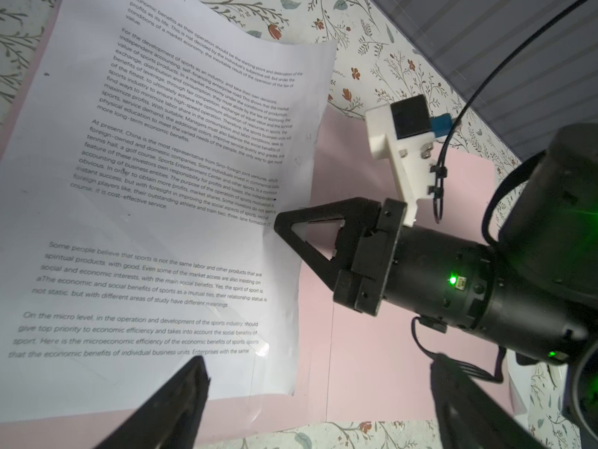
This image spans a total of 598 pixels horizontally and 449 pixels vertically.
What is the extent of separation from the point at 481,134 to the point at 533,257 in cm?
51.0

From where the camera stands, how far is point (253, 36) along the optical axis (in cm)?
26.7

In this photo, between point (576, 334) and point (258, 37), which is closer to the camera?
point (576, 334)

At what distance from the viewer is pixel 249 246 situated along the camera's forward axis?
226 millimetres

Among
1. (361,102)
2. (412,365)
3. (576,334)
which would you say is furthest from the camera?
(361,102)

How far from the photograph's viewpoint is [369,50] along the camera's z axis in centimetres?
36.2

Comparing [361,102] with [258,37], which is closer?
[258,37]

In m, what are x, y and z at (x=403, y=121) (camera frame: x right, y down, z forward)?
(0.076, -0.069, 0.177)

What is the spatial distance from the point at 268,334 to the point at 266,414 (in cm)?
5.7

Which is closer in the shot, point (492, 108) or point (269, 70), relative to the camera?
point (269, 70)

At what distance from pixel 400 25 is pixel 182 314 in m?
0.538

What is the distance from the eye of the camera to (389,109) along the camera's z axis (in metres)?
0.183

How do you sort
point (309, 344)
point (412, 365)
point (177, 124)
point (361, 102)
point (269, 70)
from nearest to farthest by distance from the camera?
1. point (177, 124)
2. point (309, 344)
3. point (269, 70)
4. point (412, 365)
5. point (361, 102)

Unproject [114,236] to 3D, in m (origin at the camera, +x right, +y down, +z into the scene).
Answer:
(-0.125, 0.008, 0.184)

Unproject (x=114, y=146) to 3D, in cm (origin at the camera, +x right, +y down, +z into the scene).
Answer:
(-13.2, -5.2, 19.3)

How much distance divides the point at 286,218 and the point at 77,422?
174 mm

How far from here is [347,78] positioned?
1.072 ft

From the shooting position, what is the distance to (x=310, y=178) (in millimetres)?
236

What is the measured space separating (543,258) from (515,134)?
659mm

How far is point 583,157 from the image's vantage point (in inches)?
3.59

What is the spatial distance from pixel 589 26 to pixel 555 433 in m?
0.665

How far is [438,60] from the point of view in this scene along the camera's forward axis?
476mm

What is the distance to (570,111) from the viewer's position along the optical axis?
49.0 cm
